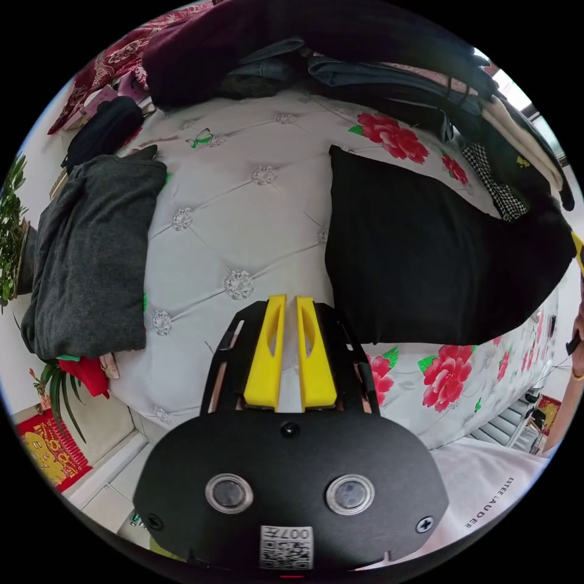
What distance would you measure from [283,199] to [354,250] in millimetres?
97

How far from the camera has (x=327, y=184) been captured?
0.577 ft

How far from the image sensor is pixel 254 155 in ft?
0.570

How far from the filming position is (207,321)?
0.557ft

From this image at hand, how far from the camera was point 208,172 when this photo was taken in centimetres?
17.1

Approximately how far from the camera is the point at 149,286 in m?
0.167

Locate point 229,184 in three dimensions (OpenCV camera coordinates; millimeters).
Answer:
(-78, -136, 172)

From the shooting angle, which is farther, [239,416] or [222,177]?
[222,177]

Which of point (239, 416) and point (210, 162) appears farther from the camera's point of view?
point (210, 162)

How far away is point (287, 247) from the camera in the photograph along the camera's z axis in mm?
173

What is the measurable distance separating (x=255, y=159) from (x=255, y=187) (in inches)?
1.84

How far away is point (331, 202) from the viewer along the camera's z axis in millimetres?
175

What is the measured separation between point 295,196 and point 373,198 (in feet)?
0.288

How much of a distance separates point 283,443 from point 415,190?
0.893ft

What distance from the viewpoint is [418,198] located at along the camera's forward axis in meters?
0.162

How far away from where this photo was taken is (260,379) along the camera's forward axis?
6.8 cm

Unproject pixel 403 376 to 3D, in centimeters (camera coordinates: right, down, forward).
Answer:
(13.8, 10.0, 17.4)

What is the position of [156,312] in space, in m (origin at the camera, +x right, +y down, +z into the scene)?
(-0.166, 0.019, 0.167)

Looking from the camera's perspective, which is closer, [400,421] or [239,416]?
[239,416]

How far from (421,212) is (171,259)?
1.017 feet

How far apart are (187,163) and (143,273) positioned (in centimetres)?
16.4
